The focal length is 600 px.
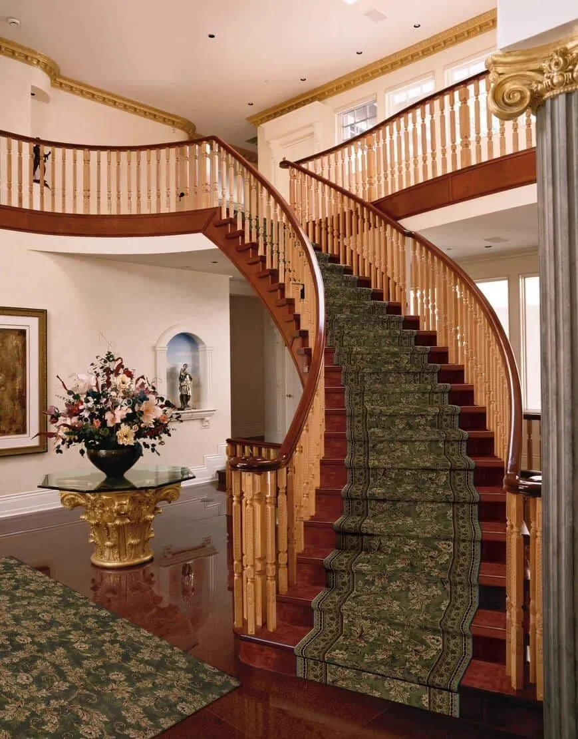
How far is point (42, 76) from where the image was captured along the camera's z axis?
9.21 meters

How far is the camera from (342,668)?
121 inches

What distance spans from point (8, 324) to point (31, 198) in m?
1.78

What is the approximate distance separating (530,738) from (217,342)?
791 centimetres

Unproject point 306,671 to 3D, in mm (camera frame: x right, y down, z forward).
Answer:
(94, 1581, 3168)

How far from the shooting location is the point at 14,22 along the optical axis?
8148 millimetres

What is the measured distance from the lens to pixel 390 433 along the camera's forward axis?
479 centimetres

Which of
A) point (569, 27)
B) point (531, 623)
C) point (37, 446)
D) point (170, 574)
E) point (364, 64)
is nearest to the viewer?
point (569, 27)

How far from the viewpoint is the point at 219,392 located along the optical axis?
9.90 m

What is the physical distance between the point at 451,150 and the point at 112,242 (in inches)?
177

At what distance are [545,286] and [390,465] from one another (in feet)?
8.38

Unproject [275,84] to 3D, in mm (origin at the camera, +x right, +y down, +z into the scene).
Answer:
(-238, -4849, 10281)

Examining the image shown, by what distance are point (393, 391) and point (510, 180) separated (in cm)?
241

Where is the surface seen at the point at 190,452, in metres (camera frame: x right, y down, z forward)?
(-1.54, 1.30, 9.47)

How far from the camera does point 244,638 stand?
11.3 feet

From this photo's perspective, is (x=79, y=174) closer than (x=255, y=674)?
No

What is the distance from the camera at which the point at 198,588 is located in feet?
15.1

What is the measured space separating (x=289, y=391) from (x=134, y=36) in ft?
20.1

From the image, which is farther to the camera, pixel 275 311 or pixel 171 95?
pixel 171 95

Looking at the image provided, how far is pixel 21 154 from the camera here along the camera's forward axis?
302 inches

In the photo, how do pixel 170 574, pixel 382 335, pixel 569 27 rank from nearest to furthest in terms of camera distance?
pixel 569 27 → pixel 170 574 → pixel 382 335

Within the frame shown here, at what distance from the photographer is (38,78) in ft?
30.0

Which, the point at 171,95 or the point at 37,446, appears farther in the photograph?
the point at 171,95
